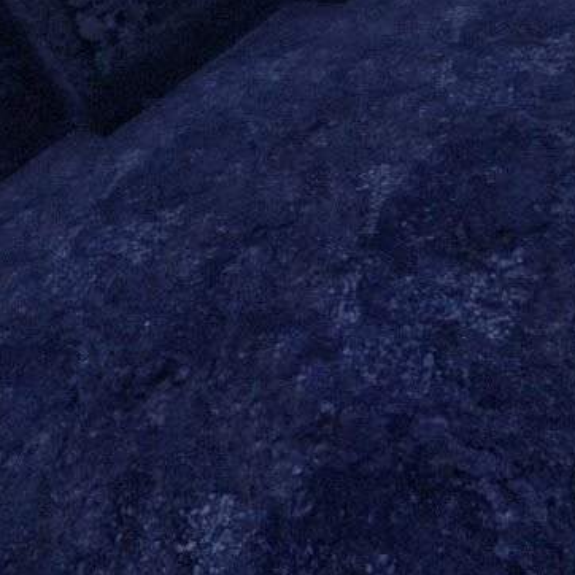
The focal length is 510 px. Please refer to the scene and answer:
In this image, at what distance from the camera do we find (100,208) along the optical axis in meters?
5.81

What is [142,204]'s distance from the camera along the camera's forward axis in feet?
18.6

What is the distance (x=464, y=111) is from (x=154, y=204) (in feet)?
11.3

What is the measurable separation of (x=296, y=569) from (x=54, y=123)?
6.67m

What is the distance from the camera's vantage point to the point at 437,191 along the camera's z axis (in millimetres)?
4592

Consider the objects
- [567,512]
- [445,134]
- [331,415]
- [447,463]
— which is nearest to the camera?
[567,512]

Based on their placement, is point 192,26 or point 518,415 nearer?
point 518,415

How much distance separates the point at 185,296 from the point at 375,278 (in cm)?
170

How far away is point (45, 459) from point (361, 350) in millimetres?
2512

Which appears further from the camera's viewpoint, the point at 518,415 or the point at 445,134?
the point at 445,134

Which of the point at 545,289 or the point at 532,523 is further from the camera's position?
the point at 545,289

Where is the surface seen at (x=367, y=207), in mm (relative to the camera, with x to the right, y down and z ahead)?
(732, -759, 4694)

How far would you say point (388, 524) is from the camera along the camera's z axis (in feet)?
9.95

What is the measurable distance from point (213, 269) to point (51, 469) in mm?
2053

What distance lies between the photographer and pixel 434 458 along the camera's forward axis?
3.19 metres

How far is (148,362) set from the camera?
420cm

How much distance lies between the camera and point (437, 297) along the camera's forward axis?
3.89 meters

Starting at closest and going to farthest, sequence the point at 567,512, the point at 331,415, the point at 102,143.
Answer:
the point at 567,512, the point at 331,415, the point at 102,143

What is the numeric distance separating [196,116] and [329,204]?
9.30ft

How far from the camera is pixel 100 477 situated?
12.0ft

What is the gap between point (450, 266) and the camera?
4046 mm

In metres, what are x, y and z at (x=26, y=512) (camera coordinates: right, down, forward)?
(-1.85, 1.57, 3.64)

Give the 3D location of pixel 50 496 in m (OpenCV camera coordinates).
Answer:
(-1.70, 1.47, 3.67)
